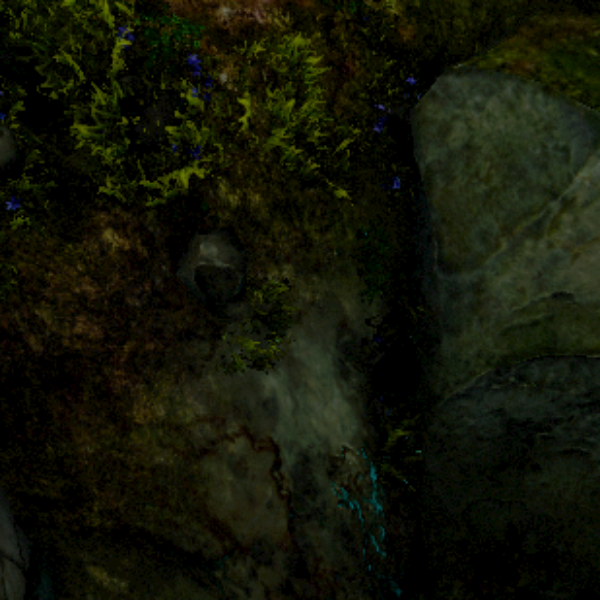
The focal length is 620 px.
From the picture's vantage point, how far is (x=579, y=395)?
710 cm

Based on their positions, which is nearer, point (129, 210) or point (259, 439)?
point (129, 210)

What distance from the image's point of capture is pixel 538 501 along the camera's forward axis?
8.24m

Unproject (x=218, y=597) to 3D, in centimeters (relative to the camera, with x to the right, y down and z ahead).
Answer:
(-84, 301, 635)

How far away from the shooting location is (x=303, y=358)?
624cm

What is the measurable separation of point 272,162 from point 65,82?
192 centimetres

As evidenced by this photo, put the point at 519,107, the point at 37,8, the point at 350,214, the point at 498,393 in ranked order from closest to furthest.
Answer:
1. the point at 37,8
2. the point at 519,107
3. the point at 350,214
4. the point at 498,393

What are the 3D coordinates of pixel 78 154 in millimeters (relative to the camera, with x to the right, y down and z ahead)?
(-1901, -1252, 5264)

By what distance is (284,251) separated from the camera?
19.5 feet

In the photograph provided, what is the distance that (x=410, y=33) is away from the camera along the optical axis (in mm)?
6865

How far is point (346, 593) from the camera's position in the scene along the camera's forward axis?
7293 millimetres

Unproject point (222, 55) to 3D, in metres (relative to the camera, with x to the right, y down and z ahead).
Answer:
(-0.72, -2.25, 5.64)

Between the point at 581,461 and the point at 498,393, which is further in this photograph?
the point at 581,461

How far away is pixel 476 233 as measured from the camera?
6437 millimetres

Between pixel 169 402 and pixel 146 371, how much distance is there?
14.8 inches

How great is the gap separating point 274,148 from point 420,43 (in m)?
2.38

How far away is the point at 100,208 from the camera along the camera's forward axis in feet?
17.3

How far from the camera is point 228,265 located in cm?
506

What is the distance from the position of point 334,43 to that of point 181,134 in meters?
2.13

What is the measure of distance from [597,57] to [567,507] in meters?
5.48

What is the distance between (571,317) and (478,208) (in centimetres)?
143

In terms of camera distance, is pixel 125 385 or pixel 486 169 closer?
pixel 125 385

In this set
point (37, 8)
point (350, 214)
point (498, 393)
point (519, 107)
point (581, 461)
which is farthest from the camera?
point (581, 461)
